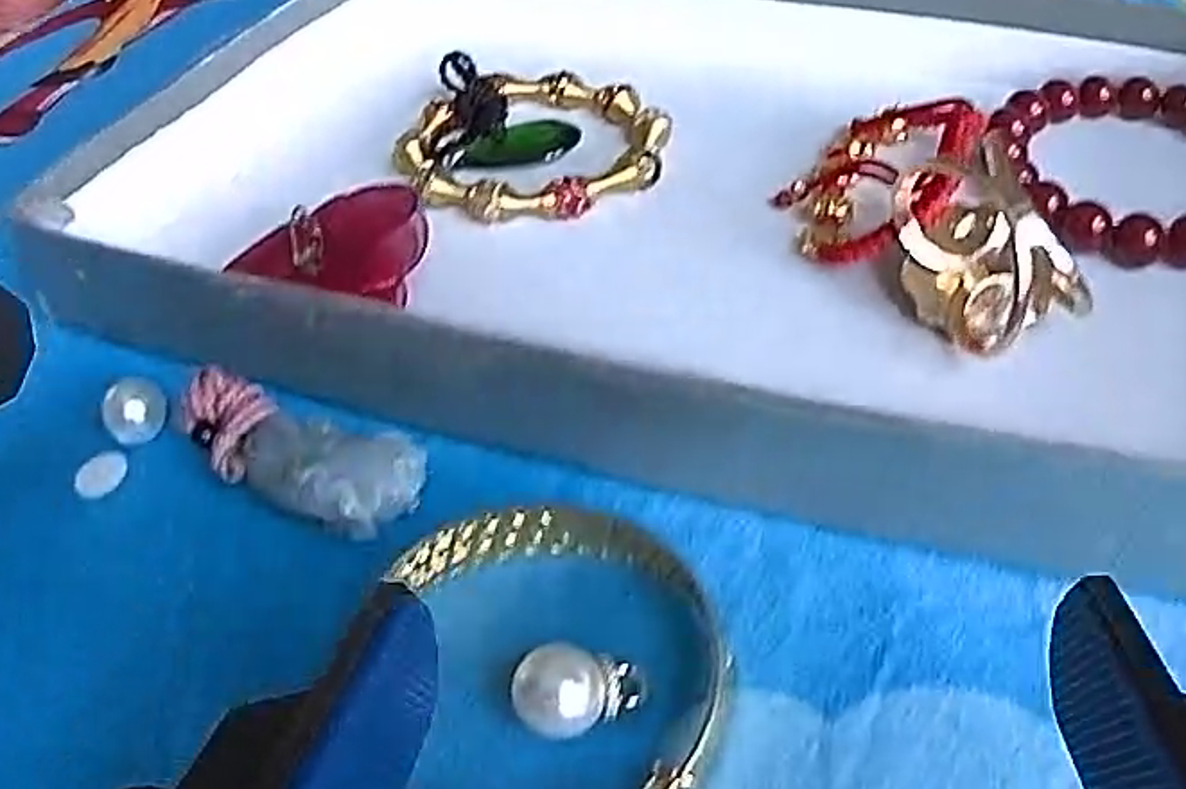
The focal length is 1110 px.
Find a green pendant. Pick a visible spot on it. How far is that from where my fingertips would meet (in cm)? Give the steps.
Where the fingertips would meet: at (753, 633), depth: about 12.9 cm
Green pendant: at (531, 142), depth: about 27.1 cm
Ahead = object depth - fingertip depth = 27.1 - 12.9 = 14.2 cm
Right of the fingertips: about -5.4 cm
Down from the fingertips: about -8.3 cm
Straight-line distance = sqrt(ahead^2 + right^2 + down^2) = sqrt(14.2^2 + (-5.4)^2 + (-8.3)^2) = 17.3 cm
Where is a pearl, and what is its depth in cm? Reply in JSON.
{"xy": [560, 693], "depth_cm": 15.0}
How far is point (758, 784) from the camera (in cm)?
14.8
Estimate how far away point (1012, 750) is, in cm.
14.9
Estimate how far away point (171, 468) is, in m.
0.200
